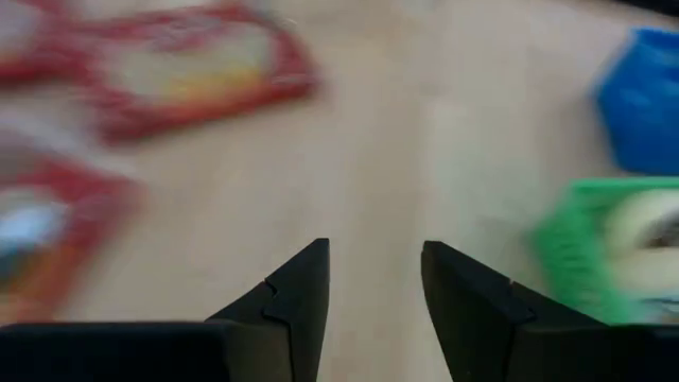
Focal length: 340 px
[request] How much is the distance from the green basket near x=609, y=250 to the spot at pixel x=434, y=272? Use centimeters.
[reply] Approx. 15.8 centimeters
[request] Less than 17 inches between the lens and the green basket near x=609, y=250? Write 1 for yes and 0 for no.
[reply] 1
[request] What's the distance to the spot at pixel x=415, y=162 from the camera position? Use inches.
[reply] Approx. 9.8 inches
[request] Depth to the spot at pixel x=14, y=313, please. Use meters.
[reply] Approx. 0.166 meters
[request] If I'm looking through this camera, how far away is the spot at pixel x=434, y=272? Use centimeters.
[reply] Approx. 9.2 centimeters
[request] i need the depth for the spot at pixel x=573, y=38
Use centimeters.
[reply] Approx. 34.2 centimeters
